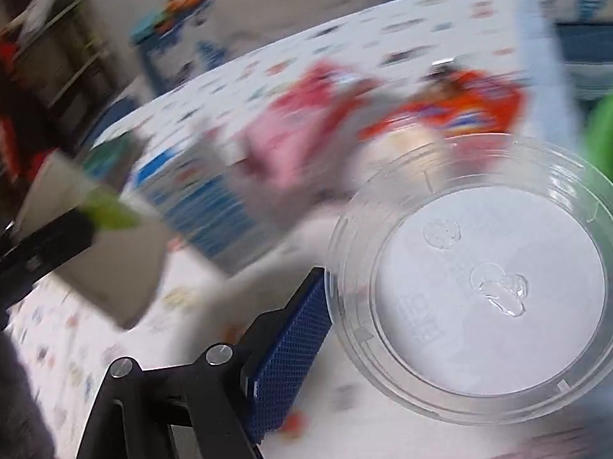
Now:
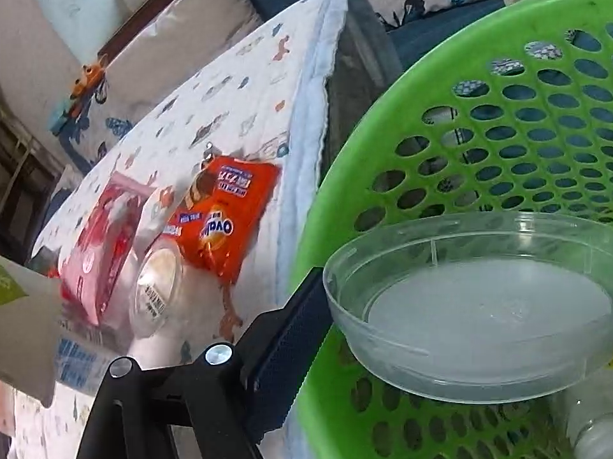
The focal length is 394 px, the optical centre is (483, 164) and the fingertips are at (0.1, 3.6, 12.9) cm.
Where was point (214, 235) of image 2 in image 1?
[473, 127]
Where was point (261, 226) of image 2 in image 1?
[517, 131]
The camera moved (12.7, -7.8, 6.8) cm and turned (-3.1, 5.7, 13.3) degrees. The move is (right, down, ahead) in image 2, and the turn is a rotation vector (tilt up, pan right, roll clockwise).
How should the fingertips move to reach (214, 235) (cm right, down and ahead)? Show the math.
Same point in image 1: (473, 127)
Lens distortion: too large to triangulate
Depth ≈ 20.1 cm
Right of the camera ≈ -16.8 cm
Down from the camera ≈ 4.5 cm
Offset = (right, down, depth) - fingertips = (-16.8, 4.5, 20.1) - (0.1, 3.6, 12.9) = (-16.9, 0.9, 7.2) cm
Is that point where the fingertips would close? no
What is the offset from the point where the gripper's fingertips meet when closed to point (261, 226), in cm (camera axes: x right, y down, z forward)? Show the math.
Same point in image 1: (517, 131)
Lens distortion: too large to triangulate
Depth ≈ 21.6 cm
Right of the camera ≈ -13.9 cm
Down from the camera ≈ 3.9 cm
Offset = (right, down, depth) - fingertips = (-13.9, 3.9, 21.6) - (0.1, 3.6, 12.9) = (-14.0, 0.3, 8.7) cm
Is that point where the fingertips would close? no
